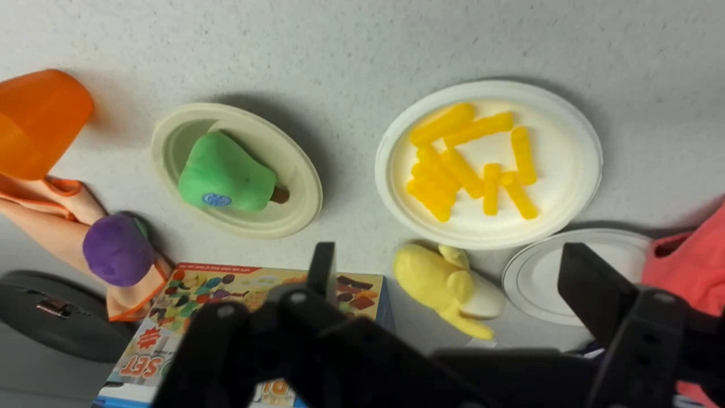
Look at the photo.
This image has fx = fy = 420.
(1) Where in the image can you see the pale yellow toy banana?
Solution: (425, 275)
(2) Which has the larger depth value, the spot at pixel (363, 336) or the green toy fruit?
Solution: the green toy fruit
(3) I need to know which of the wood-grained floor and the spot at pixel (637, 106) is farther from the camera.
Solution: not in this picture
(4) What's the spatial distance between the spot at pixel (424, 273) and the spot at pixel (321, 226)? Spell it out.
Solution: twelve centimetres
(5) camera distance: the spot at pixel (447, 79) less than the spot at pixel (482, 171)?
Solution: yes
